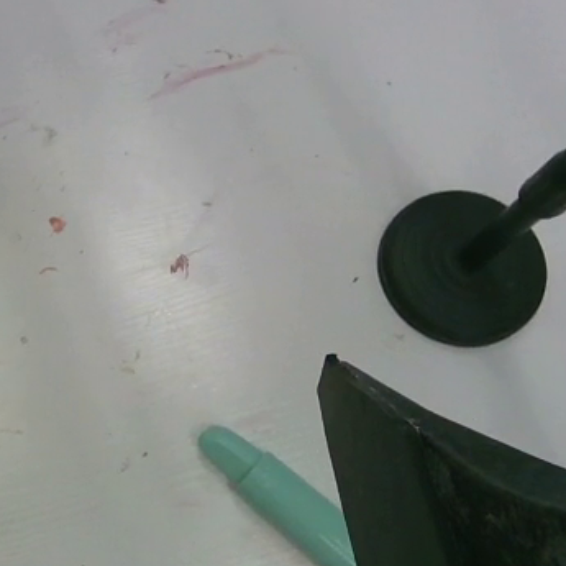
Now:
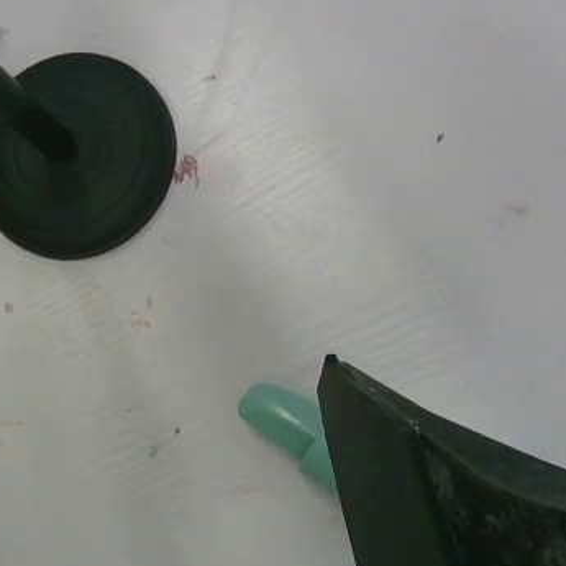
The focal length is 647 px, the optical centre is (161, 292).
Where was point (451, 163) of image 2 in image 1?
[360, 297]
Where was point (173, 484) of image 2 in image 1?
[135, 494]
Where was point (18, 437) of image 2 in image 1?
[15, 443]
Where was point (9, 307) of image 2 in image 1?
[23, 340]
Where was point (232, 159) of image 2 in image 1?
[213, 264]
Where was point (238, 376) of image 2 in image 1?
[196, 420]
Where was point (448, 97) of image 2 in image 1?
[363, 254]
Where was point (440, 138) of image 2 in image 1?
[355, 280]
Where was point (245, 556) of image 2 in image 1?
[183, 555]
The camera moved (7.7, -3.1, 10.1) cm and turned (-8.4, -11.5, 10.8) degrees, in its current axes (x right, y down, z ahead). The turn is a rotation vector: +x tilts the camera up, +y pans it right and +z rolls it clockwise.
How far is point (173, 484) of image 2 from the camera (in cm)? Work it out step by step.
Same point in image 1: (135, 494)
Lens distortion: small
With the camera's turn undone = (135, 494) rotated by (8.4, 11.5, -10.8) degrees = (293, 386)
Disparity in x = 293 - 173 = 120 px
Pixels from centre = 293 - 161 = 132 px
Depth = (focal length × move right - pixels from centre × move ahead) / disparity = (647 × 7.7 - 132 × 10.1) / 120 = (4981.9 - 1333.2) / 120 = 3648.7 / 120 = 30.4 cm
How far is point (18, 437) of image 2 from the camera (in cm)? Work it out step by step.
Same point in image 1: (15, 443)
Lens distortion: small
With the camera's turn undone = (15, 443) rotated by (8.4, 11.5, -10.8) degrees = (169, 355)
Disparity in x = 169 - 18 = 151 px
Pixels from centre = 169 - 161 = 8 px
Depth = (focal length × move right - pixels from centre × move ahead) / disparity = (647 × 7.7 - 8 × 10.1) / 151 = (4981.9 - 80.8) / 151 = 4901.1 / 151 = 32.5 cm
